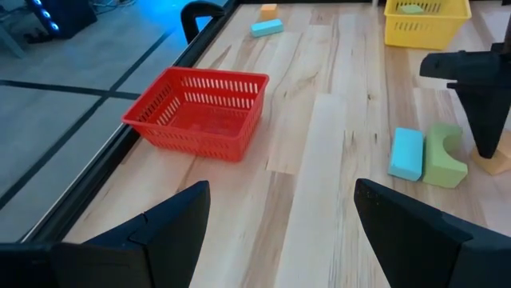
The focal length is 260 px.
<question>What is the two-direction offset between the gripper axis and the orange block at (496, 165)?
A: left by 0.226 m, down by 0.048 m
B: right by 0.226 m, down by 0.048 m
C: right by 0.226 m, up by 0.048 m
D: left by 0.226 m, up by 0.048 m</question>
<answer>B</answer>
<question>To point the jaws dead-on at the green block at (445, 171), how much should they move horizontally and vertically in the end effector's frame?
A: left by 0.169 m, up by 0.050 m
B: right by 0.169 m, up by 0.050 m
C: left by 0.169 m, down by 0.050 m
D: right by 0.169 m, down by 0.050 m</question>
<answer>D</answer>
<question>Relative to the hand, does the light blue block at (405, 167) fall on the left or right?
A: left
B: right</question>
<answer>B</answer>
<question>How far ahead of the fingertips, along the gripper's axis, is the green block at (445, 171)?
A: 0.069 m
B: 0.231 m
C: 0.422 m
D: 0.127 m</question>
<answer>D</answer>
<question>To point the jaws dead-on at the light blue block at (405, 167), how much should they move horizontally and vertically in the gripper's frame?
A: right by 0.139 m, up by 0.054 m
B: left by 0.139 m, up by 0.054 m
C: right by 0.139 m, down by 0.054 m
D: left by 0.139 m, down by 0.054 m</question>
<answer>C</answer>
